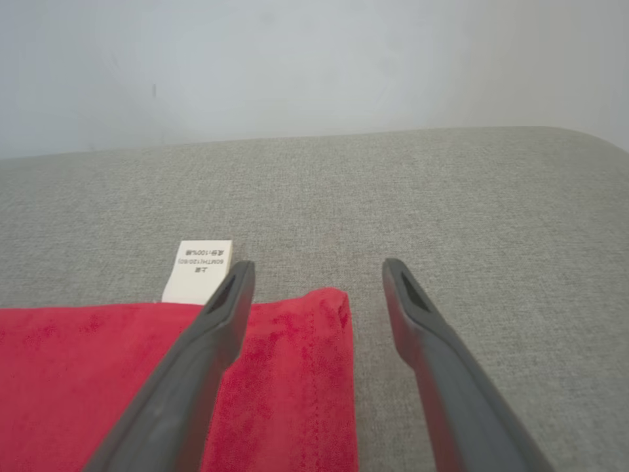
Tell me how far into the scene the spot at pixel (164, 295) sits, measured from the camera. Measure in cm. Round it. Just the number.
15
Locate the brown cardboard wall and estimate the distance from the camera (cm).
Brown cardboard wall not found
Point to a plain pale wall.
(303, 66)
